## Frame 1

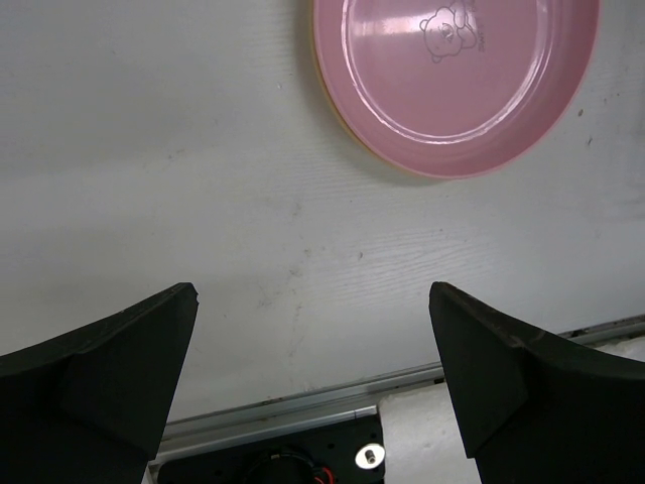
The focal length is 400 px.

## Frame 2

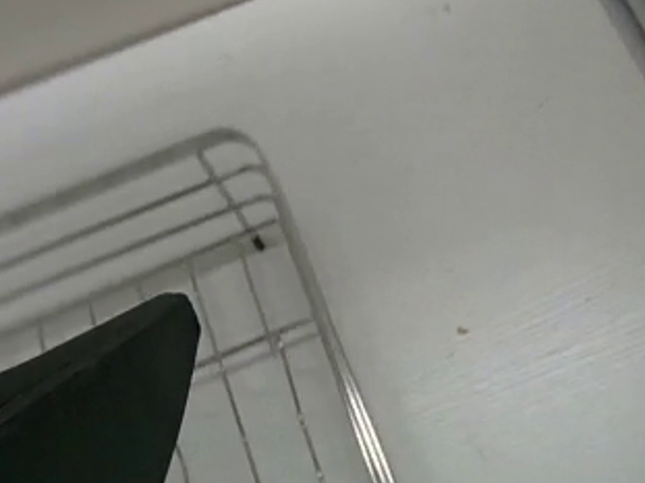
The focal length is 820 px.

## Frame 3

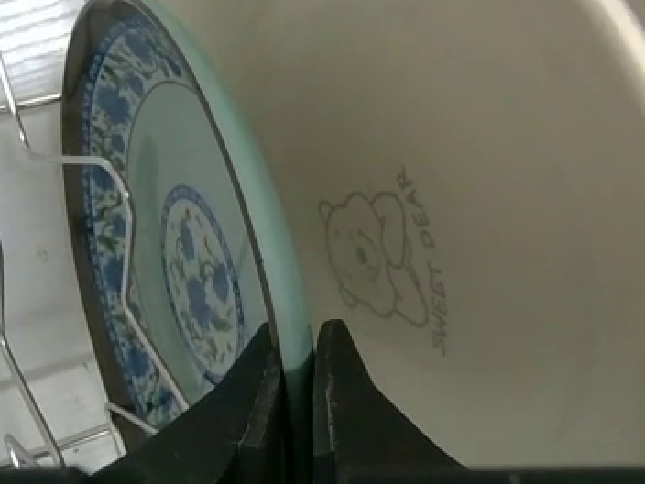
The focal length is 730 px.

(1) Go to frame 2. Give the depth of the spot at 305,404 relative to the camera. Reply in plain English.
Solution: The spot at 305,404 lies at roughly 46.7cm from the camera.
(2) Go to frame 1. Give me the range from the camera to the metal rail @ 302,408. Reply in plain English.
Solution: The image puts the metal rail @ 302,408 at a depth of 34.6cm.
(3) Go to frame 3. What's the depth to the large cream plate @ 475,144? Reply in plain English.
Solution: As far as I can tell, the large cream plate @ 475,144 is 12.6cm from the camera.
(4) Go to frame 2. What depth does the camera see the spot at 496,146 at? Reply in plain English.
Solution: The distance from the camera to the spot at 496,146 is 49.2cm.
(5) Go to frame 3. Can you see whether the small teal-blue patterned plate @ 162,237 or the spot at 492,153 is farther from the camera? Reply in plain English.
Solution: Between the small teal-blue patterned plate @ 162,237 and the spot at 492,153, the one lying at greater depth is the small teal-blue patterned plate @ 162,237.
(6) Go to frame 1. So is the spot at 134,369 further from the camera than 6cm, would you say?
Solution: yes
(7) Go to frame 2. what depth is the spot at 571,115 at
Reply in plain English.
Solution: The spot at 571,115 lies at roughly 48.8cm from the camera.
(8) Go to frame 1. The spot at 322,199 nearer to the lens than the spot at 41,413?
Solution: no
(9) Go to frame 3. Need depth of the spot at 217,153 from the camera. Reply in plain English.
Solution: Along the camera's viewing axis, the spot at 217,153 is 16.1cm out.
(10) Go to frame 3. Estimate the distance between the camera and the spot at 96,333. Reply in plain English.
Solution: The depth at the spot at 96,333 is 24.5cm.
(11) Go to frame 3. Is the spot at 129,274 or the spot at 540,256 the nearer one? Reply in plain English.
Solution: Out of the spot at 129,274 and the spot at 540,256, closest to the camera is the spot at 540,256.
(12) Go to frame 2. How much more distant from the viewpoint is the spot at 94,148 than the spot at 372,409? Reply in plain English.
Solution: Depth-wise, the spot at 94,148 exceeds the spot at 372,409 by 9.2cm.
